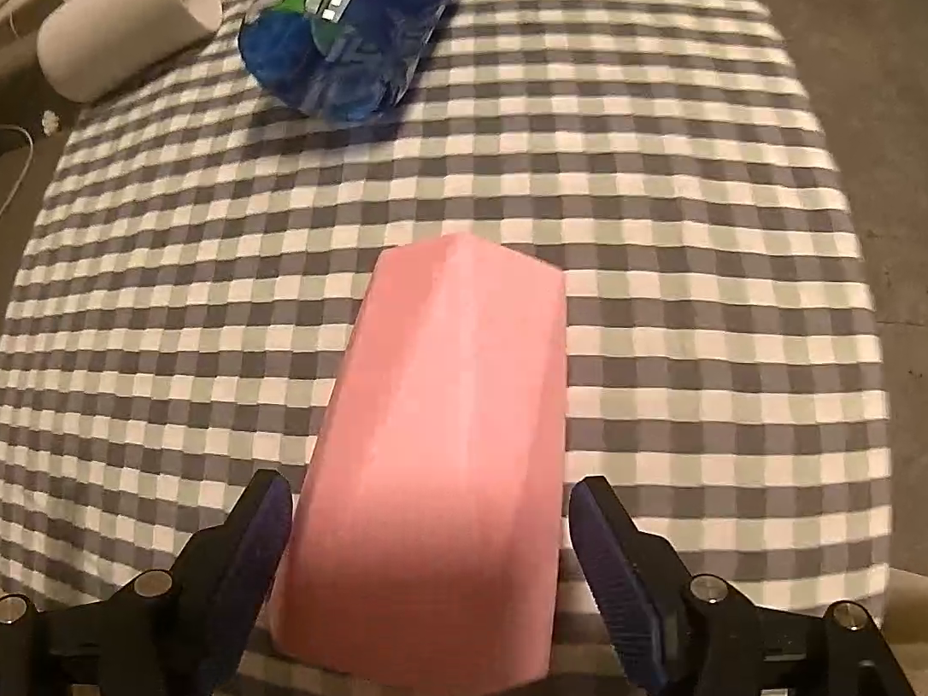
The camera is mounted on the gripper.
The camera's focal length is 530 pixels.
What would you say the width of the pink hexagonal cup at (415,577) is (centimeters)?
About 5.5 cm, judging by the image.

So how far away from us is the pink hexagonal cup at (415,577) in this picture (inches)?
It's about 3.6 in away.

